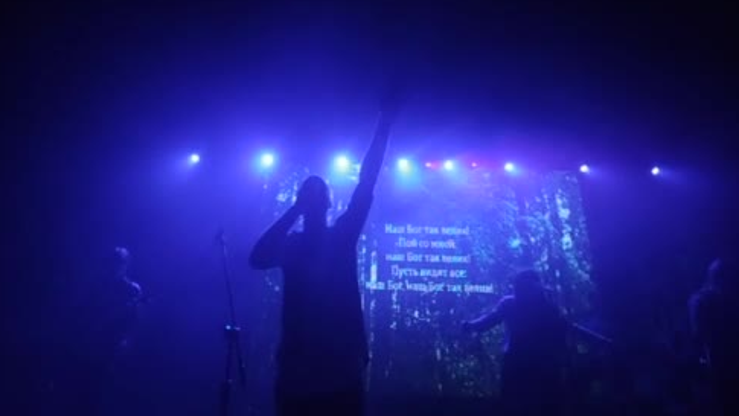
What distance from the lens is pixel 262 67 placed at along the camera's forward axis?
5710mm

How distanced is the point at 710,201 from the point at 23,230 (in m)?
10.8

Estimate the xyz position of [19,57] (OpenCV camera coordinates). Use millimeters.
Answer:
(-4291, -1846, 5040)

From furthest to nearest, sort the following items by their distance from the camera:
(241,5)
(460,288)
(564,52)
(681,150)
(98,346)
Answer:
(681,150) > (460,288) > (564,52) > (241,5) > (98,346)

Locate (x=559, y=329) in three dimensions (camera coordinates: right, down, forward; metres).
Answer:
(1.66, 1.08, 3.95)

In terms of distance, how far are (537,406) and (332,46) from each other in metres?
4.40

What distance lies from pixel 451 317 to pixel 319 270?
520 centimetres

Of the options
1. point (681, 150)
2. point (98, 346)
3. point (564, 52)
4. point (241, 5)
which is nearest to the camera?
point (98, 346)

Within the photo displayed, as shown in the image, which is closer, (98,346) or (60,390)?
(98,346)

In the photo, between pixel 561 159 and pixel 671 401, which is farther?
pixel 561 159

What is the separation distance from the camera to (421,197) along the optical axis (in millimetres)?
7243

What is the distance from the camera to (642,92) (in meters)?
6.48

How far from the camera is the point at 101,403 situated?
3928 mm

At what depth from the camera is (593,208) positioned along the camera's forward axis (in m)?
7.93

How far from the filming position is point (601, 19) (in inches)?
203

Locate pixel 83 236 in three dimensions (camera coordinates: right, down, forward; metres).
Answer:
(-4.44, 0.45, 6.35)

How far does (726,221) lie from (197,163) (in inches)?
347

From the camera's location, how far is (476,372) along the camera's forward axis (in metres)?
6.32

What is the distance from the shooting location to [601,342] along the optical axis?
412cm

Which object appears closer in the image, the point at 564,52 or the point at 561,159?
the point at 564,52

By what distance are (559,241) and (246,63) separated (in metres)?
5.38

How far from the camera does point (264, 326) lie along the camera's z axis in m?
6.39

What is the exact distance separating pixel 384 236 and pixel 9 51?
5422 mm
